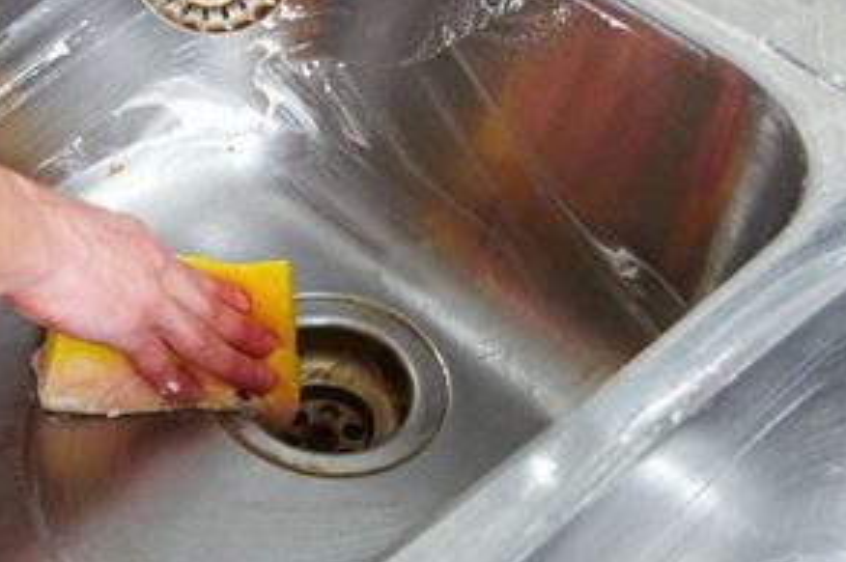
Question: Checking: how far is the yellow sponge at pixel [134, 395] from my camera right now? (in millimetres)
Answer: It's about 922 millimetres away.

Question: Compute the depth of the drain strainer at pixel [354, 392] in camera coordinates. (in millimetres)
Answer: Around 999 millimetres.

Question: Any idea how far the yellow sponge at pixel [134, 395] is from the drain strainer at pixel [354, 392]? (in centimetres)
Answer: Just about 12.4 centimetres.

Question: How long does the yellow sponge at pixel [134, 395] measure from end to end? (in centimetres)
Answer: I'd say 11.1 centimetres.

